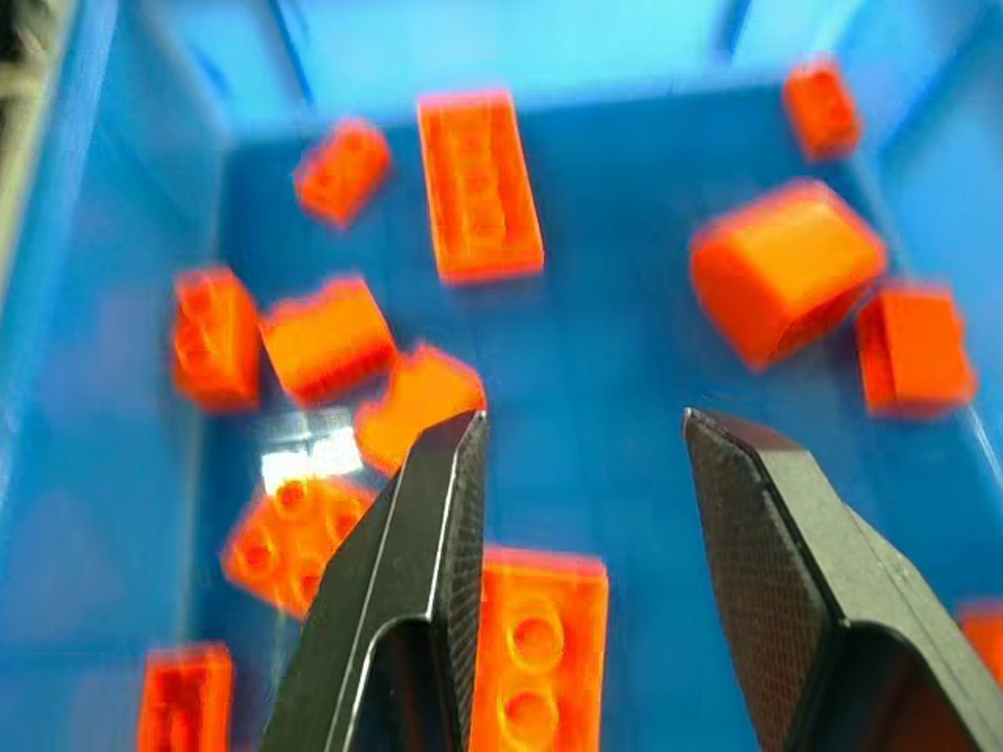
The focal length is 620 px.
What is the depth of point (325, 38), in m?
0.210
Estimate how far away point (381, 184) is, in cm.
22.0
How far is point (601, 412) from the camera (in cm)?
18.4
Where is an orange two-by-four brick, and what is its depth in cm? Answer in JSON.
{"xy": [486, 227], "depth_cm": 19.7}
